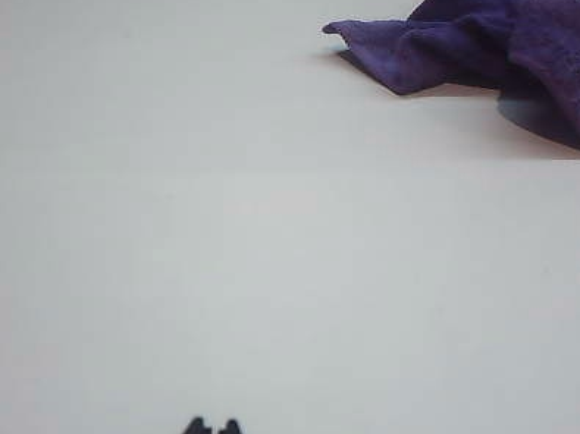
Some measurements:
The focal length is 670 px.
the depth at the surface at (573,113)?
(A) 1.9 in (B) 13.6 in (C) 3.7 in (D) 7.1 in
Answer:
(B)
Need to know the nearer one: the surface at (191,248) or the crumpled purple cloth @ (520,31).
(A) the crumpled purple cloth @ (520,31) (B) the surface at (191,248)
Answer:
(B)
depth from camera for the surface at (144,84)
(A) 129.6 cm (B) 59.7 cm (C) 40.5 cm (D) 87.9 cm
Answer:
(C)
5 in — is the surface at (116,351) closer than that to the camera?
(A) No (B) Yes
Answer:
(A)
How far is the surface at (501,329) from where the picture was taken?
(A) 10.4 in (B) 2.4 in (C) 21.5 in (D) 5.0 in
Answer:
(A)
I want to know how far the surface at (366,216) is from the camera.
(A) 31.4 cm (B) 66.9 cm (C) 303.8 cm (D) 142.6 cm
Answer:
(A)
